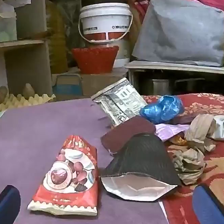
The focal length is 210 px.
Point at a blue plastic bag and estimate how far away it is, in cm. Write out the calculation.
Pixel: (161, 109)
Edge pixels: (156, 101), (169, 121)
Apparent size = √((169 - 156)² + (121 - 101)²) = 24 px
True size ≈ 4.1 cm
Depth = focal length · true size / apparent size = 210 · 4.1 / 24 = 35.9 cm
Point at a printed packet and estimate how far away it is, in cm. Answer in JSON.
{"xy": [117, 103], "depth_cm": 40.1}
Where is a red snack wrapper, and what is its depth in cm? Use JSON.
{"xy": [68, 177], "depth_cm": 23.5}
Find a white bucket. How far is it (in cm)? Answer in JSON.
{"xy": [105, 25], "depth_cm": 102.3}
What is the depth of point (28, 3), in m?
0.79
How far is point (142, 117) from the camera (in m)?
0.36
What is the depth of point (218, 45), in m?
0.83
